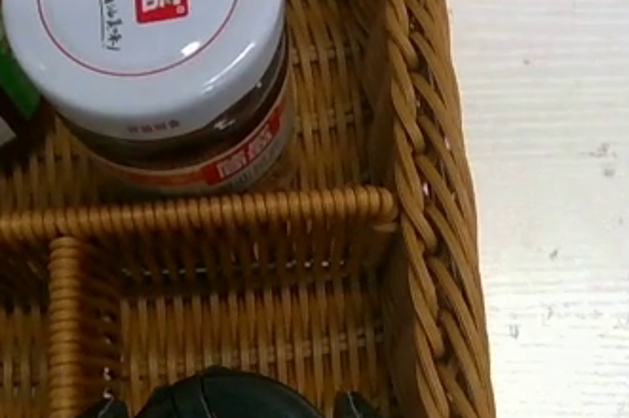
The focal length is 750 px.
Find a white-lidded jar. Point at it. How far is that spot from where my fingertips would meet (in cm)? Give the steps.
Where the fingertips would meet: at (230, 413), depth ≈ 14.9 cm
White-lidded jar: at (145, 4), depth ≈ 15.7 cm
Forward = object depth − fingertip depth = 15.7 − 14.9 = 0.8 cm
Right of the fingertips ≈ -1.8 cm
Down from the fingertips ≈ -8.5 cm
Total distance = √(forward² + right² + down²) = √(0.8² + (-1.8)² + (-8.5)²) = 8.7 cm
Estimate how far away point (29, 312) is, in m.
0.242
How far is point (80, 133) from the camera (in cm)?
17.2
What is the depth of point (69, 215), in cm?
19.3
